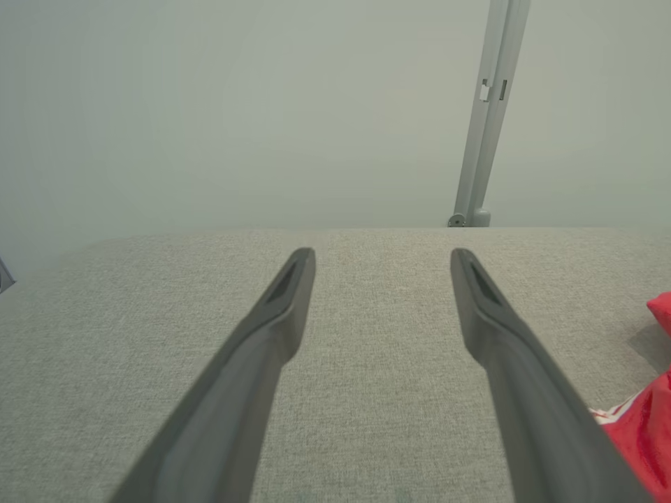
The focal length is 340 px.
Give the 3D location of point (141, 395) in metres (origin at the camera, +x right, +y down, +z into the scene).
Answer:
(-0.118, 0.088, 0.220)

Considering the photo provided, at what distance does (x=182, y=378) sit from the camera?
228 mm

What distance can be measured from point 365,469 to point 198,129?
0.607 m

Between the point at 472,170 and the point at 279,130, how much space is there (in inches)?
14.84

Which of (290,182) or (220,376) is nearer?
(220,376)

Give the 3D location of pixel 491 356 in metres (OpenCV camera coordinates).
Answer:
(0.036, 0.024, 0.076)

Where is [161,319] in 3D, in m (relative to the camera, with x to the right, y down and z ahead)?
(-0.132, 0.052, 0.275)

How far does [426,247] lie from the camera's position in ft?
1.161

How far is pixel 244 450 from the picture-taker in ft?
0.209

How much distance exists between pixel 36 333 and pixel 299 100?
47.8cm

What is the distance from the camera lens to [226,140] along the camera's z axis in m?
0.626

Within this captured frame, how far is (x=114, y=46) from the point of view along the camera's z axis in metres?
0.548

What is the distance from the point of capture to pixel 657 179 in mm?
646

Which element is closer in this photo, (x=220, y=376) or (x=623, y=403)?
(x=220, y=376)

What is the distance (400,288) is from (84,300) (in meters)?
0.268

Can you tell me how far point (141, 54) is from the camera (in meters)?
0.554

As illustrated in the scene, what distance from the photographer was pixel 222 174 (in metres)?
0.660

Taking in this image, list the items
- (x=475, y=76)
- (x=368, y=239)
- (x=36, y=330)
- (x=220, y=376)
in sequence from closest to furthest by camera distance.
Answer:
(x=220, y=376), (x=36, y=330), (x=368, y=239), (x=475, y=76)

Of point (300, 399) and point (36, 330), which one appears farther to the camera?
point (36, 330)

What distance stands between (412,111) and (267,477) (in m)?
0.577

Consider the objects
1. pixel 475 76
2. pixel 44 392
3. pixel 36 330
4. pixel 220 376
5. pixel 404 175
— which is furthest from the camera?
pixel 404 175

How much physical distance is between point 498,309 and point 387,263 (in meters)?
0.247

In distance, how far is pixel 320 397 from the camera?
20.9 cm
